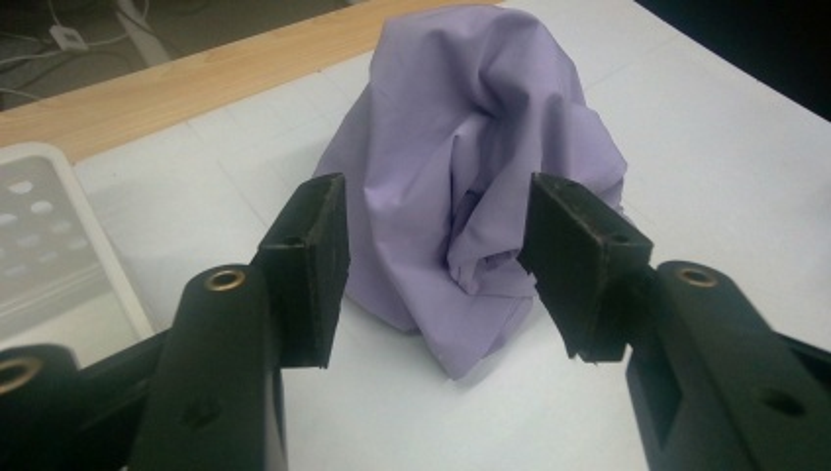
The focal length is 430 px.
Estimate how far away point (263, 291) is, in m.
0.07
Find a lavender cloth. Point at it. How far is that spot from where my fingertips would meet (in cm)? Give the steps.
Where the fingertips would meet: at (434, 217), depth ≈ 10.8 cm
Lavender cloth: at (469, 116), depth ≈ 21.7 cm
Forward = object depth − fingertip depth = 21.7 − 10.8 = 10.9 cm
Right of the fingertips ≈ 2.3 cm
Down from the fingertips ≈ -5.6 cm
Straight-line distance = √(forward² + right² + down²) = √(10.9² + 2.3² + (-5.6)²) = 12.5 cm
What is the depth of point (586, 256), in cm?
8.5
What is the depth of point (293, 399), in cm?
22.7
